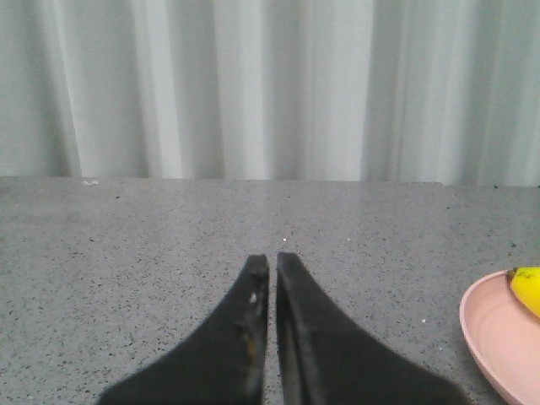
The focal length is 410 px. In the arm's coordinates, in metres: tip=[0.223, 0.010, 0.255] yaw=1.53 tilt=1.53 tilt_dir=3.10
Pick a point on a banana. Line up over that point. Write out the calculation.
Banana: pixel (524, 278)
Spot straight below the gripper: below the image
Gap right in the image ≈ 0.209 m
Gap up in the image ≈ 0.183 m
Image right, in the arm's axes = (cos(yaw), sin(yaw)) = (cos(1.53), sin(1.53)) = (0.041, 0.999)
Image up, in the arm's axes = (-sin(yaw), cos(yaw)) = (-0.999, 0.041)
Move = gap right × image right + gap up × image up = 0.209 × (0.041, 0.999) + 0.183 × (-0.999, 0.041) = (-0.174, 0.216) m
Target = tip + move = (0.223, 0.010) + (-0.174, 0.216) = (0.049, 0.226) m
Distance to move = √((-0.174)² + 0.216²) = 0.277 m
Already lined up (within 0.02 m)? 0.277 ≥ 0.02, so no
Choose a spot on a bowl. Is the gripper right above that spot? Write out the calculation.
Bowl: pixel (501, 329)
Spot straight below the gripper: below the image
Gap right in the image ≈ 0.188 m
Gap up in the image ≈ 0.162 m
Image right, in the arm's axes = (cos(yaw), sin(yaw)) = (cos(1.53), sin(1.53)) = (0.041, 0.999)
Image up, in the arm's axes = (-sin(yaw), cos(yaw)) = (-0.999, 0.041)
Move = gap right × image right + gap up × image up = 0.188 × (0.041, 0.999) + 0.162 × (-0.999, 0.041) = (-0.154, 0.194) m
Target = tip + move = (0.223, 0.010) + (-0.154, 0.194) = (0.069, 0.204) m
Distance to move = √((-0.154)² + 0.194²) = 0.248 m
Lined up (within 0.02 m)? 0.248 ≥ 0.02, so no
